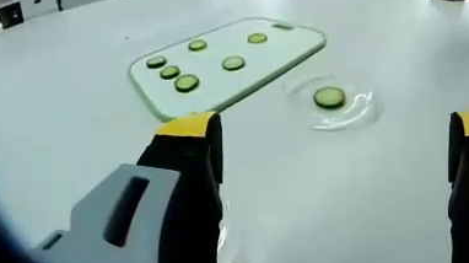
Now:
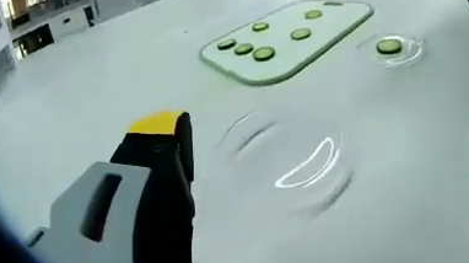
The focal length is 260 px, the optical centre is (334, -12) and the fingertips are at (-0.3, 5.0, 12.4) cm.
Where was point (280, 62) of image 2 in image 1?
[201, 97]
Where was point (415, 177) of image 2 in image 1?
out of view
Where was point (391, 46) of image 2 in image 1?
[332, 97]
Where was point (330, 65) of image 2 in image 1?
[253, 112]
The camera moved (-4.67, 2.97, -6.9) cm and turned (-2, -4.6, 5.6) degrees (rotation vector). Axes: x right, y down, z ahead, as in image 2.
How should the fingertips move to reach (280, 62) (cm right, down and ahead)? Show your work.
Same point in image 1: (201, 97)
Lens distortion: too large to triangulate
Depth by eye ~ 33.1 cm
Right of the camera ~ -7.2 cm
Down from the camera ~ 9.7 cm
Offset = (right, down, depth) - fingertips = (-7.2, 9.7, 33.1) - (-0.3, 5.0, 12.4) = (-6.9, 4.7, 20.7) cm
Would closing now pinch that exact spot? no
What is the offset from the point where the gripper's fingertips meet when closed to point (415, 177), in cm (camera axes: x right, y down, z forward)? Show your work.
Same point in image 1: out of view, so can't triangulate
Depth by eye ~ 14.2 cm
Right of the camera ~ 5.7 cm
Down from the camera ~ 13.4 cm
Offset = (right, down, depth) - fingertips = (5.7, 13.4, 14.2) - (-0.3, 5.0, 12.4) = (6.0, 8.4, 1.8) cm
Would closing now pinch that exact spot? no
